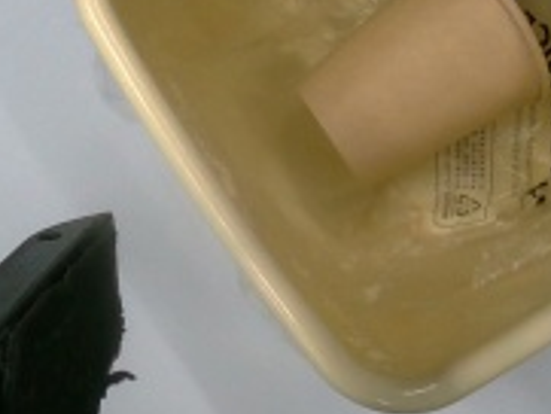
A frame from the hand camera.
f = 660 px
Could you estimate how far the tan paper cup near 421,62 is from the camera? 24.1 cm.
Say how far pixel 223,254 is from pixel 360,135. 9.7 cm.
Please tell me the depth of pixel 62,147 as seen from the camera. 31.3 cm.
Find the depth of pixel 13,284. 7.5 cm.
